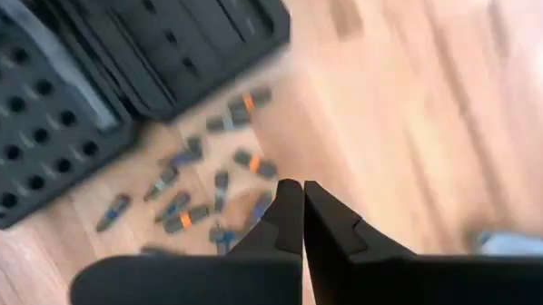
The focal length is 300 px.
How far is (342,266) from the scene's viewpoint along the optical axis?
0.208 ft

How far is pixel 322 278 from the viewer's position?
80mm

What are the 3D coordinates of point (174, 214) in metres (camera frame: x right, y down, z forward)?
(-0.052, 0.033, 0.159)

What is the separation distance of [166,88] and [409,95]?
0.133 metres

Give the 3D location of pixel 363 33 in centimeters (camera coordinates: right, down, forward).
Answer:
(5.2, -6.7, 16.4)

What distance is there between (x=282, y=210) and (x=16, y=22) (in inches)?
5.96

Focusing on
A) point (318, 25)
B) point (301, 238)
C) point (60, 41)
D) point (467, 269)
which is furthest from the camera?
point (318, 25)

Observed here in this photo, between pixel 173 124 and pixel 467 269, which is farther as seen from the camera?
pixel 173 124

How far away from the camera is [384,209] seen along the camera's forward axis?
0.167 meters

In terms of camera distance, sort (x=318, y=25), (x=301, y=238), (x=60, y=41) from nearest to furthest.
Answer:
(x=301, y=238) < (x=60, y=41) < (x=318, y=25)

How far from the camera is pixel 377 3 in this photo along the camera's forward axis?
0.537ft

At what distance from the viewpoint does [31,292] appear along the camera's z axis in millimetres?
157

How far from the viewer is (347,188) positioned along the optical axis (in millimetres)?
165

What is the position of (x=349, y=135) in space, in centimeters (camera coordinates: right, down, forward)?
(4.4, -0.9, 16.5)

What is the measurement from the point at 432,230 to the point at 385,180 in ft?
0.136

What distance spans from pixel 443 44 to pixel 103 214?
8.35 inches

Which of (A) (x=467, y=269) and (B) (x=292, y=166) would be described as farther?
(B) (x=292, y=166)

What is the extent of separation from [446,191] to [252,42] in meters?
0.138

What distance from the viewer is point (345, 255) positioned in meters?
0.061

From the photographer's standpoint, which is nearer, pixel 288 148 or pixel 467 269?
pixel 467 269

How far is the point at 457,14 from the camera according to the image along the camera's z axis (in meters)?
0.166

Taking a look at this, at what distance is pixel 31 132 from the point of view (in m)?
0.140

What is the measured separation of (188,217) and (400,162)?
0.400 ft
